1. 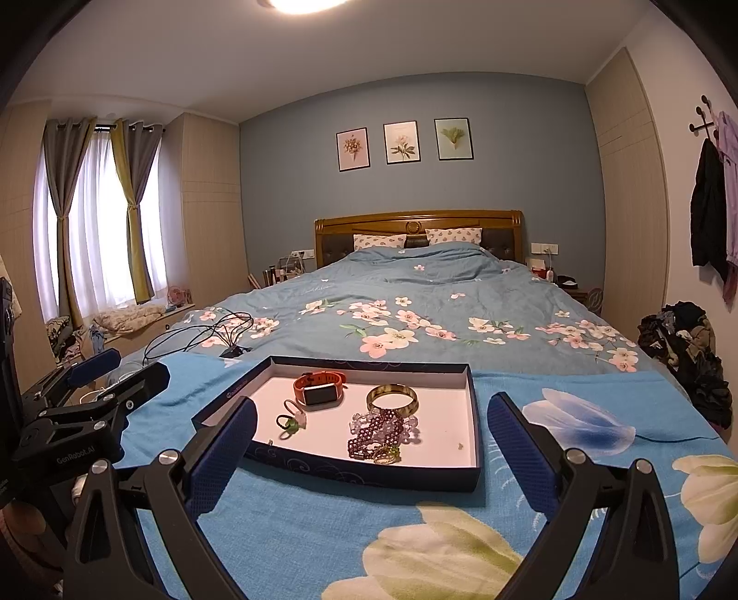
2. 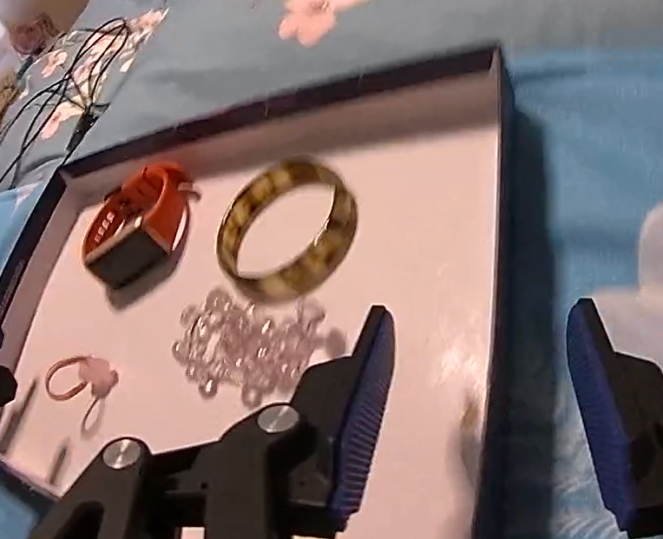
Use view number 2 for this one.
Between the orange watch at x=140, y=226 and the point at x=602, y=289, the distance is 0.20 m.
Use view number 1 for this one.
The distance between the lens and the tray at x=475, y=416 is 0.26 m.
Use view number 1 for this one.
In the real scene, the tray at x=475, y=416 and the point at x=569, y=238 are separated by 2.43 m, point to point.
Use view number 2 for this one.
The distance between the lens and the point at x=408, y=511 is 0.14 m.
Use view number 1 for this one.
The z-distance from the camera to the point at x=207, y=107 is 1.82 m.
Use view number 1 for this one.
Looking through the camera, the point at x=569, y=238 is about 1.91 m away.
